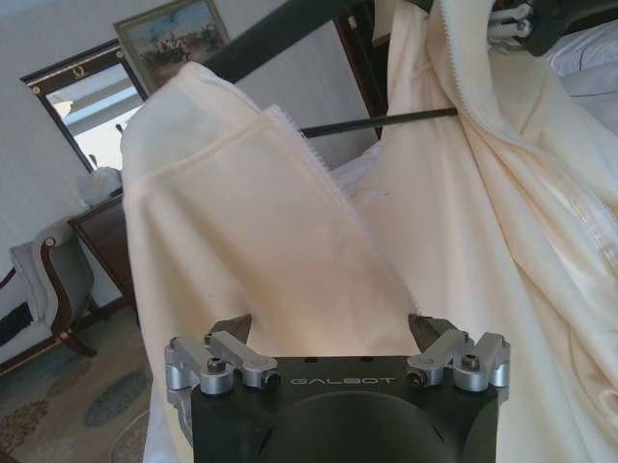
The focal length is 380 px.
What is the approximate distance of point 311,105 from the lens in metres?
3.654

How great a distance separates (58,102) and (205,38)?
1.270 meters

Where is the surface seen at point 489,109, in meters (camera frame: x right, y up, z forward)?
(0.142, 0.101, 0.301)

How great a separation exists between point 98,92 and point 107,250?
1271mm

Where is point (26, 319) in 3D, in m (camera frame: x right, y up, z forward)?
(-1.939, -0.568, 2.574)

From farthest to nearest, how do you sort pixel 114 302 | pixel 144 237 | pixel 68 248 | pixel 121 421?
pixel 114 302 > pixel 68 248 > pixel 121 421 > pixel 144 237

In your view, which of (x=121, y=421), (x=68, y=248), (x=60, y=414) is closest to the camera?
(x=121, y=421)

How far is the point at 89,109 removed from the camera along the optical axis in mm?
2991

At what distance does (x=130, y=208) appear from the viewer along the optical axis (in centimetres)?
20.1

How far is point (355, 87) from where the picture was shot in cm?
376.3

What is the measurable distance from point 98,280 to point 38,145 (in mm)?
1184

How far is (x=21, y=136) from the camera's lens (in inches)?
114.47

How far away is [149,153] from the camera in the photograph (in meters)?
0.203

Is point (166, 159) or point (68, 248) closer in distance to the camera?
point (166, 159)

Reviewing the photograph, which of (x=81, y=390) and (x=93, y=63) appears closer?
(x=81, y=390)

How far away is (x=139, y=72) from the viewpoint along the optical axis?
10.115ft

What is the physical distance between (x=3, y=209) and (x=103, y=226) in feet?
3.006

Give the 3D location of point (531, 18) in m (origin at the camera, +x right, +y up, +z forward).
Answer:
(0.160, 0.158, 0.273)

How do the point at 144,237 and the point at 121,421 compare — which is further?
the point at 121,421

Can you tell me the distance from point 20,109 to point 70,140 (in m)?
0.386

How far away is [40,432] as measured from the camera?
2.060 meters

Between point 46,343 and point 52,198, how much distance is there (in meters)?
1.194

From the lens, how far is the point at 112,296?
336.3cm
